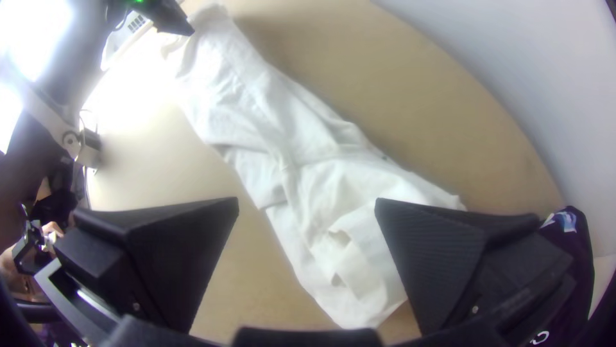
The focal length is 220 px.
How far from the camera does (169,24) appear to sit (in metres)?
0.283

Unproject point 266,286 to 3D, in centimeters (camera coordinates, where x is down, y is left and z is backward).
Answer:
(17.6, 5.3, -23.7)

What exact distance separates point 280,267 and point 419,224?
0.227m

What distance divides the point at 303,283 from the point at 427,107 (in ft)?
0.926

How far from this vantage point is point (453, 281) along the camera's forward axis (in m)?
0.046

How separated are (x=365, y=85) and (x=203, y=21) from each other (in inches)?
12.40

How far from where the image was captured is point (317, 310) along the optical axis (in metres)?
0.220

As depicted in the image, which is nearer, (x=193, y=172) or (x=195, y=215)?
(x=195, y=215)

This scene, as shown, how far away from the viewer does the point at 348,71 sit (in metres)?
0.319

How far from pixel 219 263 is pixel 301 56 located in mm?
334

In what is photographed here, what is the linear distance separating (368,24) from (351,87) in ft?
0.494

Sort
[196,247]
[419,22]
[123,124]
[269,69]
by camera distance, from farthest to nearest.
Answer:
[419,22] → [123,124] → [269,69] → [196,247]

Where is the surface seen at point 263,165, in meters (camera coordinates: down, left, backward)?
(0.021, 0.051, -0.247)

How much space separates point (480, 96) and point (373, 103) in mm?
204

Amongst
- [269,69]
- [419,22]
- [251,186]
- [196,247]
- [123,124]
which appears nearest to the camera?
[196,247]

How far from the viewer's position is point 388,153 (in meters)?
0.275

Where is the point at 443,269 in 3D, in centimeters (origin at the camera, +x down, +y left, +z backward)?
(3.8, -4.2, -5.2)

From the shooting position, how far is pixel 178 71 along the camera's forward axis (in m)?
0.334

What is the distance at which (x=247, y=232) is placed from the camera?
0.857ft

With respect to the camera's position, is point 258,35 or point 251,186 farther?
point 258,35

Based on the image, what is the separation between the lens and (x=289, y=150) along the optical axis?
0.768 feet

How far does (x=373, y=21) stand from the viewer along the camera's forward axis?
351 millimetres

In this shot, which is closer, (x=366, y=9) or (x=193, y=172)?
(x=193, y=172)
